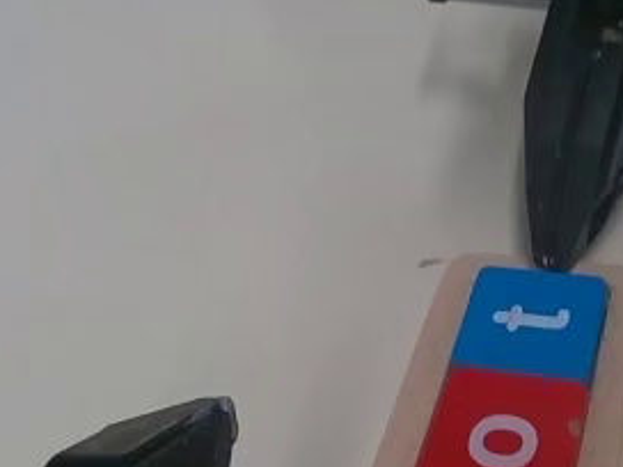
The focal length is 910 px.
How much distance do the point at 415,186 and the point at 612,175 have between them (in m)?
0.072

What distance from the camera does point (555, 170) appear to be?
23.4cm

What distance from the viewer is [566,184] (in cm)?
23.1

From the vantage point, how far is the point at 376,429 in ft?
0.736

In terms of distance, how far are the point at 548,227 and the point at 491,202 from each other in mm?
41

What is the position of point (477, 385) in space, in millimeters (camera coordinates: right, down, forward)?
(39, 36, 211)

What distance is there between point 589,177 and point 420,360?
0.213 ft

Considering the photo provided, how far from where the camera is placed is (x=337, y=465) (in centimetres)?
21.9

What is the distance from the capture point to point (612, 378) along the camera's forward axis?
0.698 ft

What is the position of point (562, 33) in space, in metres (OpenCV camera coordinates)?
(0.067, -0.054, 0.241)

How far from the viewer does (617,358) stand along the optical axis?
21.7 centimetres

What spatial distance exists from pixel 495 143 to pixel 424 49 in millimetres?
63

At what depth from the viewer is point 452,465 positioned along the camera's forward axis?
0.641ft

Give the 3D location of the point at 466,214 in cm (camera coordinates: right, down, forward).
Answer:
(4.6, -0.6, 27.0)

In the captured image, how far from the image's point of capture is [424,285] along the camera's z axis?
25.5 centimetres

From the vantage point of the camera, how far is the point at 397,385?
0.233m
